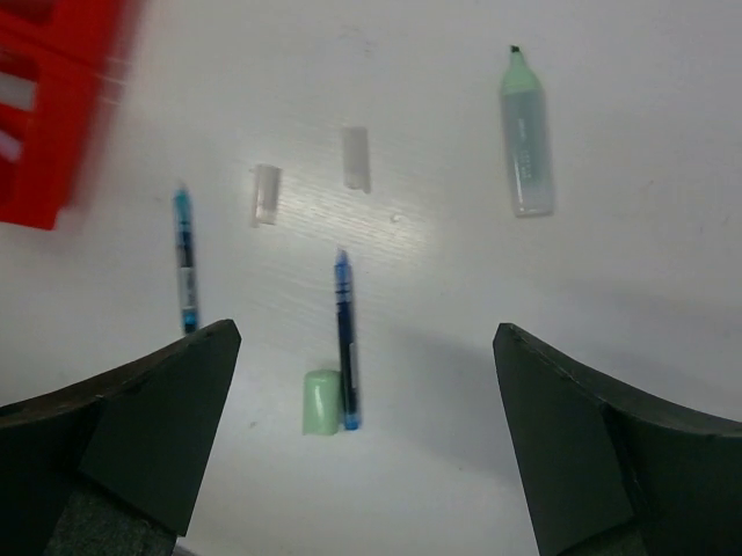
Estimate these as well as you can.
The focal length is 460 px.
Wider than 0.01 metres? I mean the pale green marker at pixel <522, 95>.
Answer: yes
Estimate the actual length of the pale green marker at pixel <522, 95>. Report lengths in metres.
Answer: 0.105
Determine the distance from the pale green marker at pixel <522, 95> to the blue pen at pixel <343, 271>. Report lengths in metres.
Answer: 0.156
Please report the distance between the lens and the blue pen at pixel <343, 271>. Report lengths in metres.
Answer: 0.302
